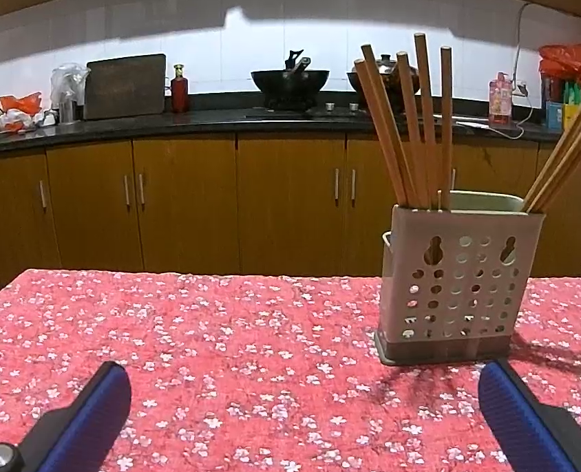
Q: How much is the distance from the wok at x=290, y=82 to the kitchen counter at x=205, y=122 in cm? Number only.
A: 37
Q: Is it the beige perforated utensil holder at x=458, y=281 or the wok at x=290, y=82 that's farther from the camera?
A: wok
Q: From this vantage point, how far off is the cutting board at x=124, y=85 in cm? Number only.
A: 184
